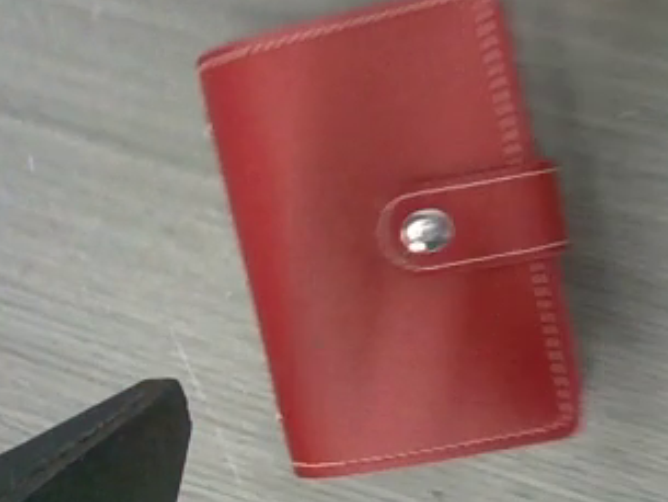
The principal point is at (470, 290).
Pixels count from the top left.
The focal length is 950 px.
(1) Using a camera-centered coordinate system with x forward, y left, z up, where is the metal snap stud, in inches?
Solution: (8.2, 0.4, 0.5)
